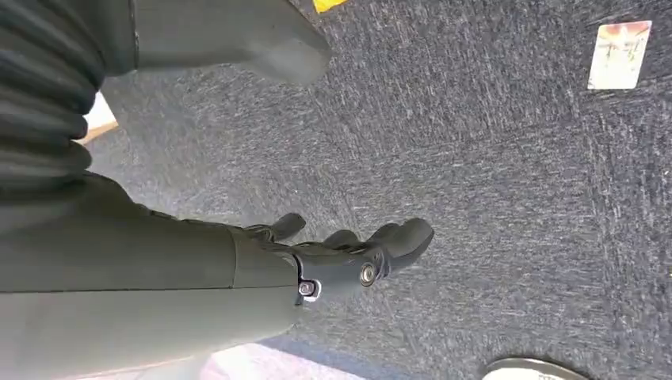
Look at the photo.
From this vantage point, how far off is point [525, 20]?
52.4 cm
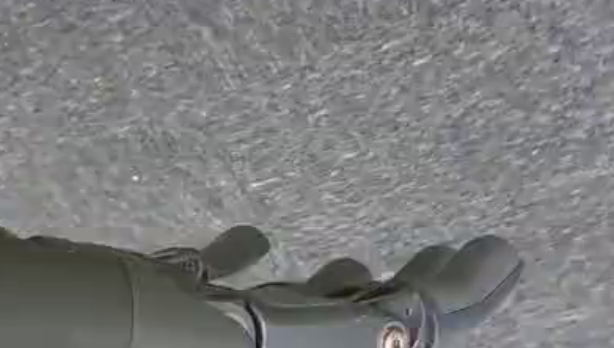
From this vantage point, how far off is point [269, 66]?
81.9 cm
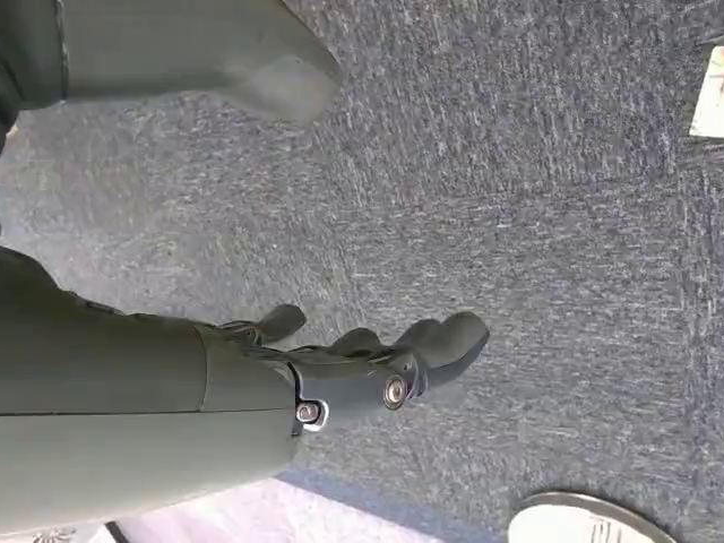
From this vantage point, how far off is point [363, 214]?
84.1 cm
